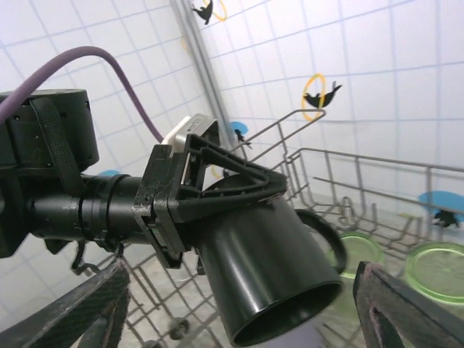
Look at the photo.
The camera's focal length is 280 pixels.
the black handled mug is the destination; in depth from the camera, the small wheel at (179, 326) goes closer
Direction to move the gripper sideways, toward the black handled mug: right.
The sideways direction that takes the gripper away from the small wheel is right.
